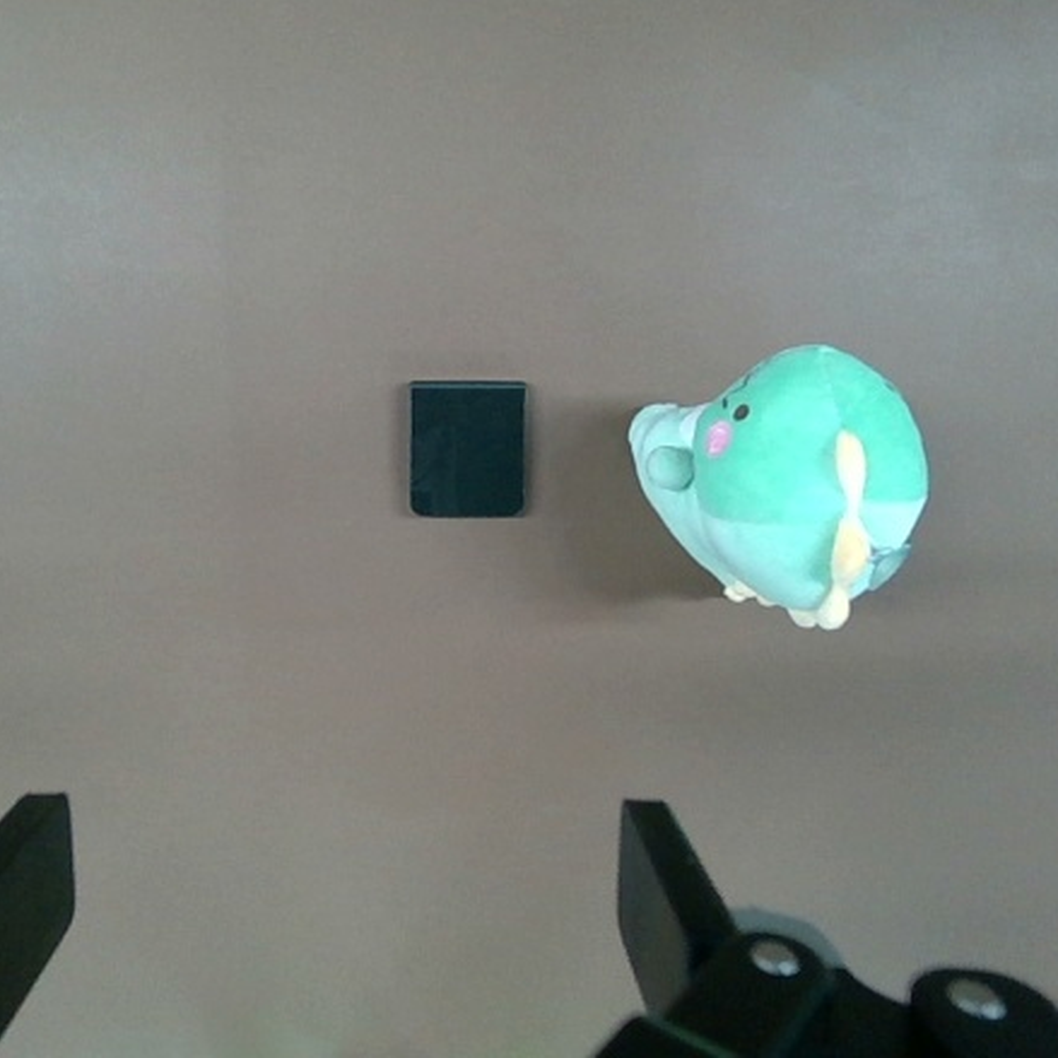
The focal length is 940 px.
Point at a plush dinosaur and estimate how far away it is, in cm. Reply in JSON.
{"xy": [786, 480], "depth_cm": 41.6}
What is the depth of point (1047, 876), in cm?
62.9
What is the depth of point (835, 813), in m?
0.62
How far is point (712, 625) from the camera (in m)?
0.61
